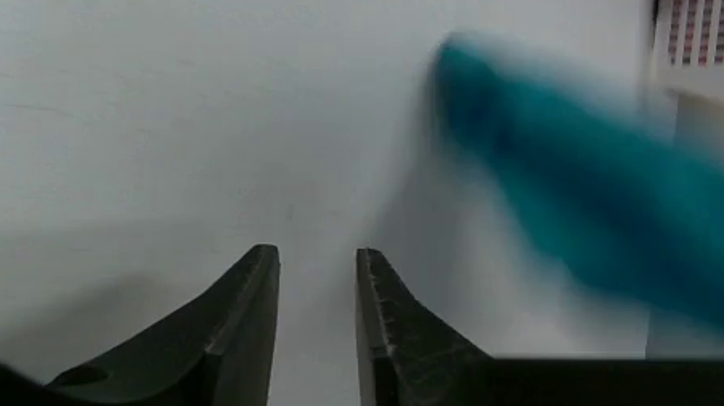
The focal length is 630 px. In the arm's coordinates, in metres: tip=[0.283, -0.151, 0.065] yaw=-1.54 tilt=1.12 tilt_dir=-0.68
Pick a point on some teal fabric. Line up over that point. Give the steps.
Teal fabric: pixel (655, 225)
Going straight down, the gripper lands at: (172, 234)
Error right in the picture ≈ 0.130 m
Error up in the picture ≈ -0.005 m
Picture right, in the arm's axes = (cos(yaw), sin(yaw)) = (cos(-1.54), sin(-1.54)) = (0.031, -1.000)
Picture up, in the arm's axes = (-sin(yaw), cos(yaw)) = (1.000, 0.031)
Move = error right * picture right + error up * picture up = 0.130 * (0.031, -1.000) + (-0.005) * (1.000, 0.031) = (-0.001, -0.130) m
Goal = tip + move = (0.283, -0.151) + (-0.001, -0.130) = (0.282, -0.281) m
Distance to move = sqrt((-0.001)^2 + (-0.130)^2) = 0.130 m
Already lined up (within 0.02 m)? 0.130 >= 0.02, so no
